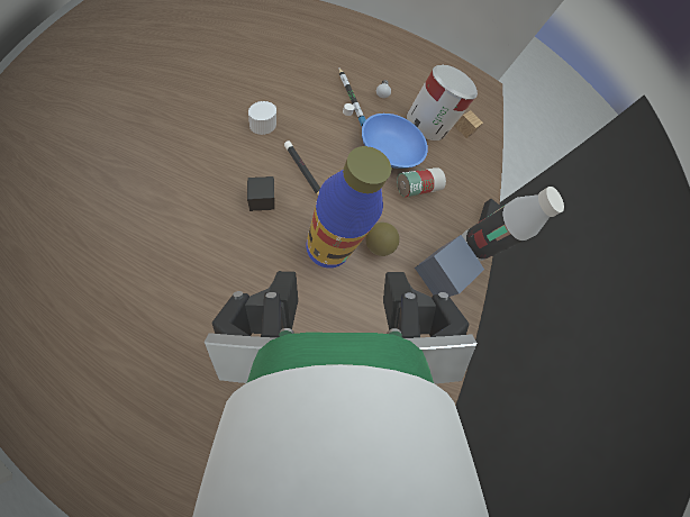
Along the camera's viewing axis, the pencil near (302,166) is 34.7 cm out.
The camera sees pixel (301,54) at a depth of 42.8 cm.
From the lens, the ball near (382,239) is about 31.0 cm away.
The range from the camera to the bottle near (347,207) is 20.0 cm.
